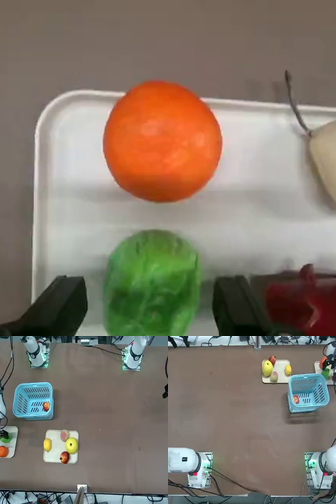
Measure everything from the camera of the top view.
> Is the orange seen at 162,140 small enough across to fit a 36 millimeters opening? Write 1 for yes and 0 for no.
0
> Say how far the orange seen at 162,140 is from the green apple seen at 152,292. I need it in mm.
Approximately 84 millimeters.
